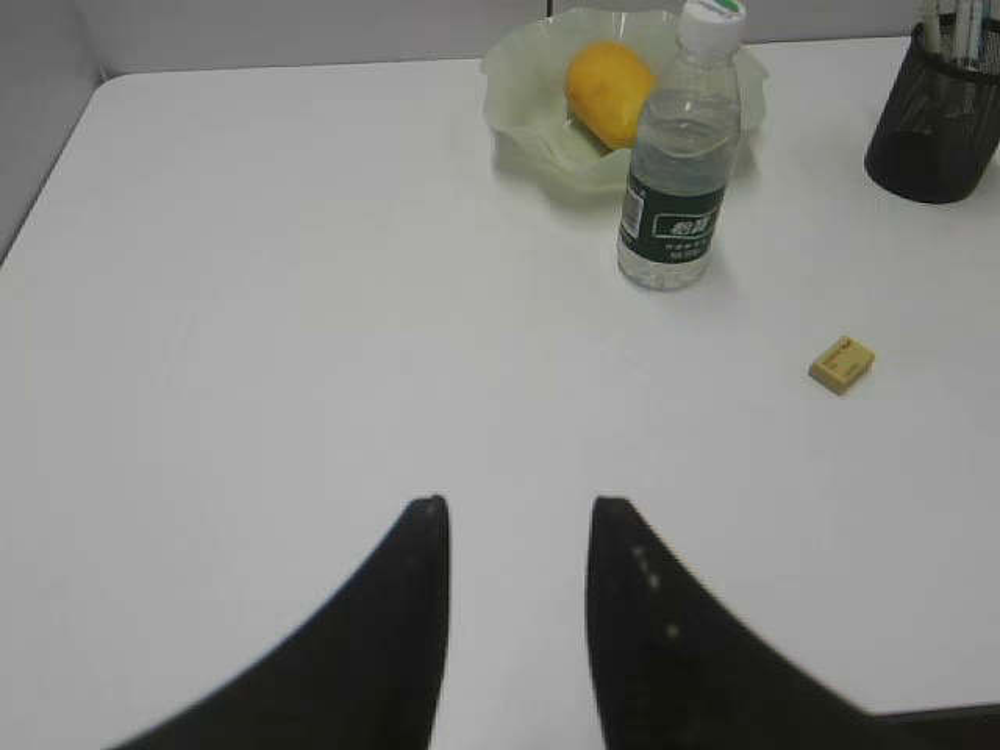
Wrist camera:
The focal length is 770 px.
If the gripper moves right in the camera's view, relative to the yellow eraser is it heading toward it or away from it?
toward it
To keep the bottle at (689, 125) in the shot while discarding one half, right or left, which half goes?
left
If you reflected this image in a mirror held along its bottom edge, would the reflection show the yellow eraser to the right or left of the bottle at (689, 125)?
right
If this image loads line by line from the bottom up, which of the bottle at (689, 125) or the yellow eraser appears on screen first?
the yellow eraser
